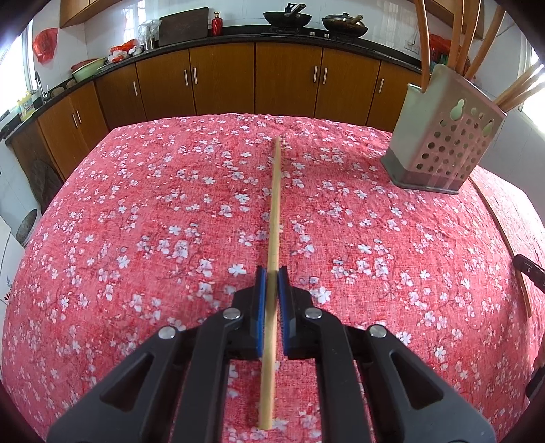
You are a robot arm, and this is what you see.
3D distance between the point at (295,53) and the point at (110,284): 50.0 inches.
the point at (110,284) range from camera: 4.5 inches.
the point at (209,307) vs the point at (295,53) farther: The point at (295,53).
depth of the point at (219,162): 8.0 inches.
